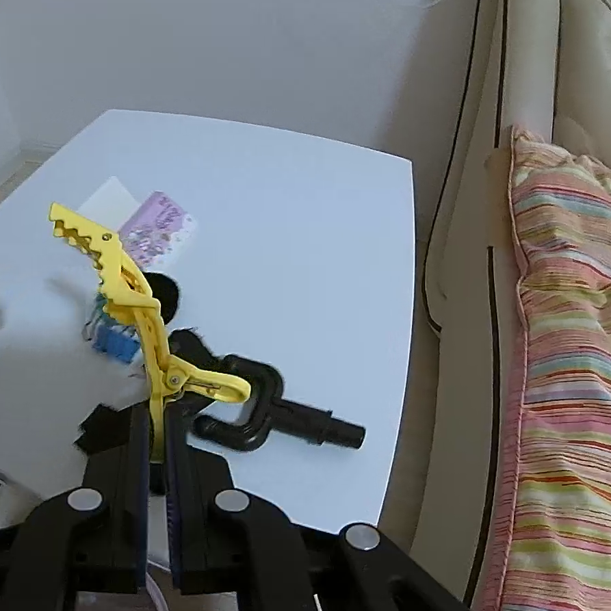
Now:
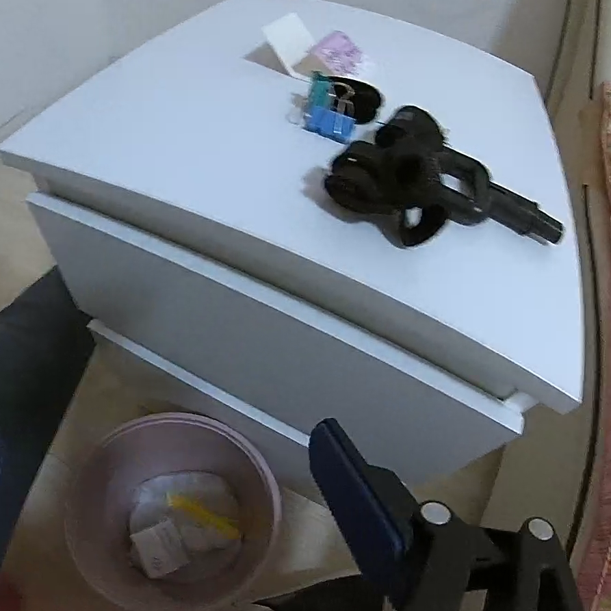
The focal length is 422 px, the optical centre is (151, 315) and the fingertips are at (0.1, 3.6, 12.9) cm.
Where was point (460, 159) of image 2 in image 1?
[248, 365]
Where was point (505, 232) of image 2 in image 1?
[297, 444]
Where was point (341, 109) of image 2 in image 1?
[124, 326]
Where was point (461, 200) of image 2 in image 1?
[231, 432]
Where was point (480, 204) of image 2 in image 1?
[256, 428]
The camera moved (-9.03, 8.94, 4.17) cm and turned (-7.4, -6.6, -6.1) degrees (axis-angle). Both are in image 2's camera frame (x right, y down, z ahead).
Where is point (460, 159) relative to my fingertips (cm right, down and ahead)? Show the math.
Same point in image 1: (248, 365)
Lens distortion: too large to triangulate
Depth: about 16.8 cm
Right of the camera: about 16.4 cm
Down from the camera: about -8.3 cm
From the fingertips = (right, down, depth) - fingertips = (16.4, -8.3, 16.8) - (0.1, 3.6, 12.9) = (16.3, -11.9, 3.9) cm
Would the fingertips close on that exact spot? no
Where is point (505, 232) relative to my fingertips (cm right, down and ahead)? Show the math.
Same point in image 1: (297, 444)
Lens distortion: too large to triangulate
Depth: about 15.3 cm
Right of the camera: about 17.8 cm
Down from the camera: about -4.2 cm
From the fingertips = (right, down, depth) - fingertips = (17.8, -4.2, 15.3) - (0.1, 3.6, 12.9) = (17.7, -7.8, 2.4) cm
Would the fingertips close on that exact spot? no
